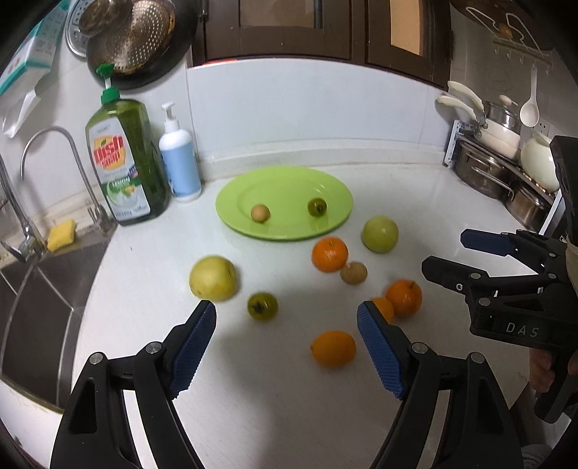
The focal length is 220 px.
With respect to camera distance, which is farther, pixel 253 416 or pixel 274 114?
pixel 274 114

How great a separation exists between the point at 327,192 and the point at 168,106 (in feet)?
1.003

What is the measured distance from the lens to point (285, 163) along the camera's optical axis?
1.516ft

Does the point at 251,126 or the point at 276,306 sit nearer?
the point at 276,306

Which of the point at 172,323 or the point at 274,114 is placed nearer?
the point at 172,323

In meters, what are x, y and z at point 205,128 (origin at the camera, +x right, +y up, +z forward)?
(-0.162, 0.233, 0.377)

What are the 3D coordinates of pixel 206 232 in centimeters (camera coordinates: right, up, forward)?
(-11.8, 1.9, 31.5)

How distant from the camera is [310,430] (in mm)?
131

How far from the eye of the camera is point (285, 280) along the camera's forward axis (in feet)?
0.820

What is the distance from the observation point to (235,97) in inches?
13.84

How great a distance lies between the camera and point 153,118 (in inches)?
12.78

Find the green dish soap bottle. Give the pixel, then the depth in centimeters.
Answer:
(124,162), 25.8 centimeters

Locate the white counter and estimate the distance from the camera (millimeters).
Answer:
(271, 397), 155 millimeters

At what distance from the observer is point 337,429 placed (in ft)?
0.428

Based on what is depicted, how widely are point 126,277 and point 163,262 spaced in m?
0.063

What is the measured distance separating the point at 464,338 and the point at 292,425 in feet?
0.673

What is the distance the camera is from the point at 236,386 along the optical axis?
16.1 cm

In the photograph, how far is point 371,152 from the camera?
1.604ft

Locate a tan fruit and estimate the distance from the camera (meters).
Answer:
[260,213], 0.306 meters

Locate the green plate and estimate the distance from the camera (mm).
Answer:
(285, 180), 413 mm

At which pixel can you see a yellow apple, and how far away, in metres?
(213, 277), 0.201 metres

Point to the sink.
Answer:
(39, 288)

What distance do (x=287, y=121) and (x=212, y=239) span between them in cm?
29.4
